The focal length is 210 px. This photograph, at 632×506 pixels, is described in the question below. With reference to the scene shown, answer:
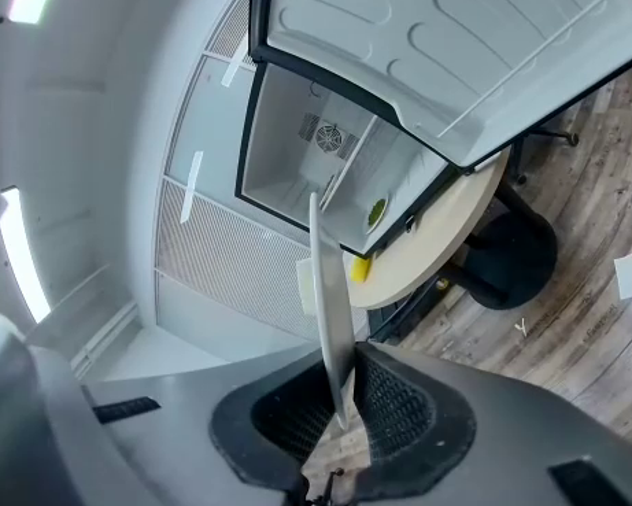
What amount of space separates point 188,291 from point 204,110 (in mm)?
1877

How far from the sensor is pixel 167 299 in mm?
2394

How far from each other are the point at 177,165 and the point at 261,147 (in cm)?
164.9

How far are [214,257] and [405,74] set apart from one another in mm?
2132

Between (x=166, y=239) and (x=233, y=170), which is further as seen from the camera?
(x=166, y=239)

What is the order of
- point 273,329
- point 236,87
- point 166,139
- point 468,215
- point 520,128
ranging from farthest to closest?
1. point 273,329
2. point 166,139
3. point 236,87
4. point 468,215
5. point 520,128

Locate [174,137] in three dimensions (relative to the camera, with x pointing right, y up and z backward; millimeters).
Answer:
(-1260, 968, -1521)

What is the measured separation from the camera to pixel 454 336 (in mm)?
935

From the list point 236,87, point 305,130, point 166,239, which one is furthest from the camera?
point 166,239

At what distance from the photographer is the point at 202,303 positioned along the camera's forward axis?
7.614ft

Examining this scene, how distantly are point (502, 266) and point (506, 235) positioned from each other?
18.0 cm

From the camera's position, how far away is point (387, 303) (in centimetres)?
48.5

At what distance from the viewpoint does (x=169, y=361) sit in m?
2.487

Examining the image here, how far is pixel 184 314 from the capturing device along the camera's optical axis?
2466mm

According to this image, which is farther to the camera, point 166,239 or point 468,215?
point 166,239

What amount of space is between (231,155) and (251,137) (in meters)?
1.336

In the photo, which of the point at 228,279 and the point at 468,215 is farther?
the point at 228,279

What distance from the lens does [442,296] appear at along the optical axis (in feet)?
3.751

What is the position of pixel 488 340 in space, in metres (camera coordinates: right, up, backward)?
(0.785, -0.427, -0.728)

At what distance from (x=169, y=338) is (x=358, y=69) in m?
3.595

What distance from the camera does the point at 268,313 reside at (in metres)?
2.246

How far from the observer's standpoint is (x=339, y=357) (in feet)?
0.311

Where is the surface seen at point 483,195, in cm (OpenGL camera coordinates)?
(28.9, 10.0, -28.2)
